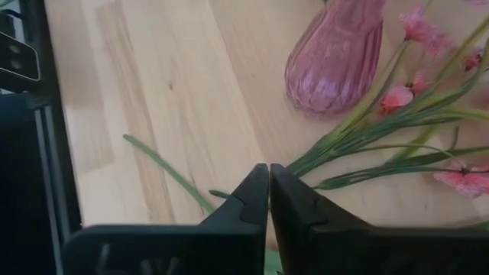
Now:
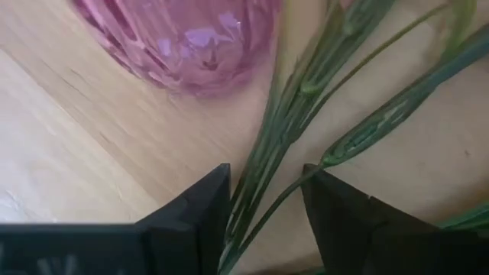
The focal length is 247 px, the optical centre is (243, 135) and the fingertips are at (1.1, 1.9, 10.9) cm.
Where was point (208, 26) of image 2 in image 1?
[335, 89]
